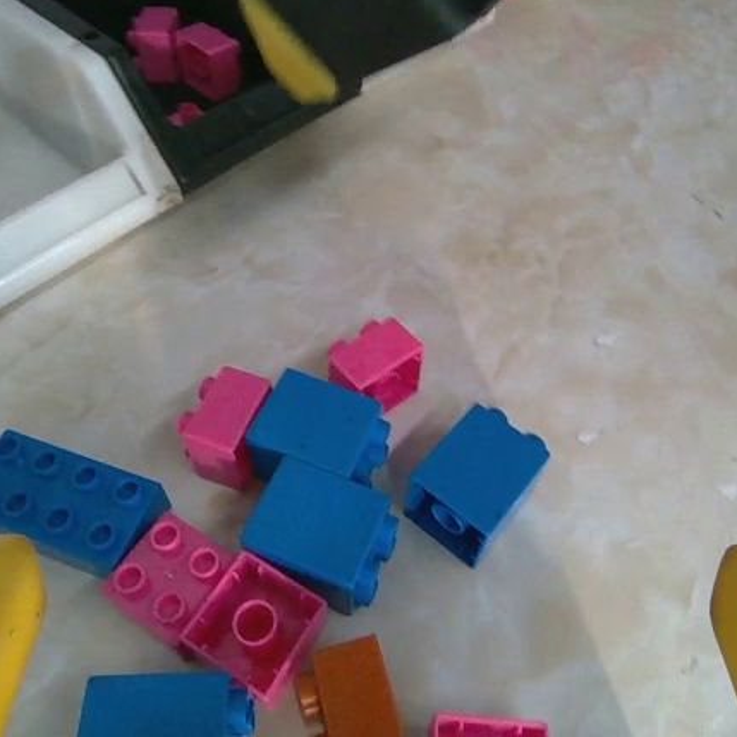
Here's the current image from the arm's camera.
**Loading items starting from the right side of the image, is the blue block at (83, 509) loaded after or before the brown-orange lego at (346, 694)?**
after

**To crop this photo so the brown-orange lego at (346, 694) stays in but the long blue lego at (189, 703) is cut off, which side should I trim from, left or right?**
left

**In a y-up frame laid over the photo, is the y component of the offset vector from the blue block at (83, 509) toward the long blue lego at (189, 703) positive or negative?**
negative

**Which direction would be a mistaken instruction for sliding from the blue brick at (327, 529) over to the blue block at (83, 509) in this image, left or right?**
right

